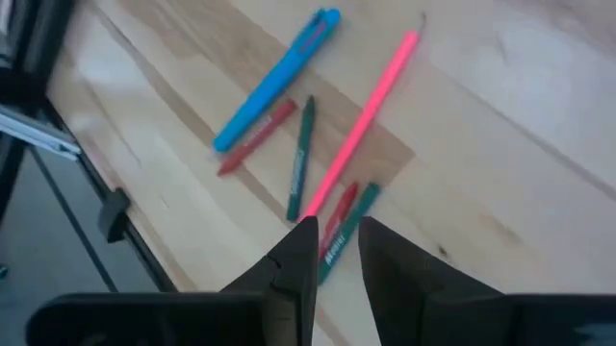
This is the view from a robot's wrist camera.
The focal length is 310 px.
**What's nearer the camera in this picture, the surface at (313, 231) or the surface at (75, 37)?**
The surface at (313, 231).

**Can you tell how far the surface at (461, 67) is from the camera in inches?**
6.8 inches.

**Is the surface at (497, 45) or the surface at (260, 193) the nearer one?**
The surface at (497, 45).

